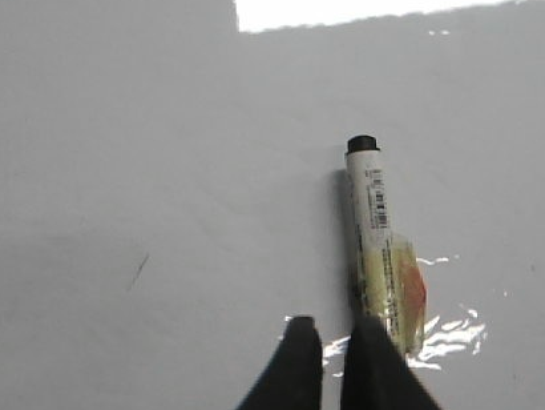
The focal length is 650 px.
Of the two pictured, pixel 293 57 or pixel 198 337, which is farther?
pixel 293 57

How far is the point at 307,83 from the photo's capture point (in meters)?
0.30

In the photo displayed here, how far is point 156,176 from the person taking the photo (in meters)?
0.29

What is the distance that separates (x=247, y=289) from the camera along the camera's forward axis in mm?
288

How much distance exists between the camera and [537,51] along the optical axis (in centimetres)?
31.2

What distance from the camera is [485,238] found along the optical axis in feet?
0.98

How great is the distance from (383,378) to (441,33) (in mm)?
254

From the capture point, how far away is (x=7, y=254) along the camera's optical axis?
284 mm

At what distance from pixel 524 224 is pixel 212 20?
17.4cm

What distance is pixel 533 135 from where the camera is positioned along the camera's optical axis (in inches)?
12.04

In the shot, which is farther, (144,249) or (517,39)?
(517,39)

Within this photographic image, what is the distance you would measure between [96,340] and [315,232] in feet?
0.33

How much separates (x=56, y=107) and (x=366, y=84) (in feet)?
0.45

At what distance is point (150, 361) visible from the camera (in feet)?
0.92

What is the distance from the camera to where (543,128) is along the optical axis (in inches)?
12.07

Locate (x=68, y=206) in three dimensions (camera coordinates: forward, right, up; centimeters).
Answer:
(28.9, -8.6, -0.1)

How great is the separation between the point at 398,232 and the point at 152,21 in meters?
0.15

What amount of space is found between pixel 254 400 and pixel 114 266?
0.21 metres

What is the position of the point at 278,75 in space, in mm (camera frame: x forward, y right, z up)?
(303, 3, 60)

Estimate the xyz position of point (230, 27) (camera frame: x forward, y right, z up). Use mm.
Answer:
(305, -19, 82)
